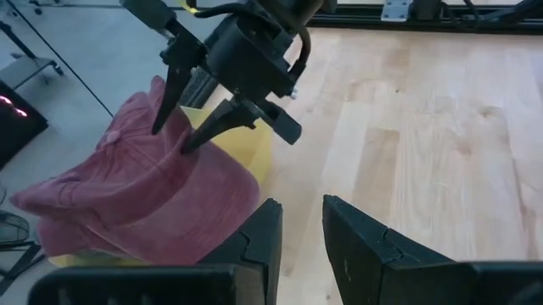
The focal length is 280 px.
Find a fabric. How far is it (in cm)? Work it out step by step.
Position in the image: (149, 203)
Edges: (81, 249), (207, 143)
Size in the image = √((207 - 81)² + (249 - 143)²) = 165 px
Real size ≈ 16.7 cm
Depth = focal length × real size / size in the image = 280 × 16.7 / 165 = 28.3 cm
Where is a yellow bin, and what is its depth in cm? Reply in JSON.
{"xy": [246, 143], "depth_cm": 39.5}
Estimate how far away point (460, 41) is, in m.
0.520
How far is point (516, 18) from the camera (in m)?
0.493
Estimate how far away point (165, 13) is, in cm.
20.8
